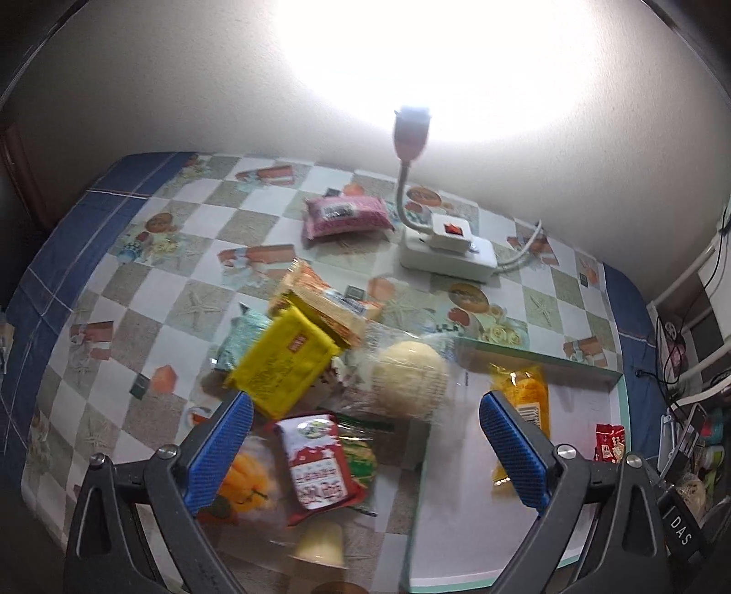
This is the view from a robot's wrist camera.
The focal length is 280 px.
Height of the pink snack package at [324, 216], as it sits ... 0.035 meters
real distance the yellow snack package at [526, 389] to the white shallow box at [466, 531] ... 0.142 meters
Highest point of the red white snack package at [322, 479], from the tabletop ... 0.052 meters
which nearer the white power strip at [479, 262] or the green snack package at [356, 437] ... The green snack package
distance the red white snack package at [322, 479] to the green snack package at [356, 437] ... 0.053 meters
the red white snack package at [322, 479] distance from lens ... 0.160 meters
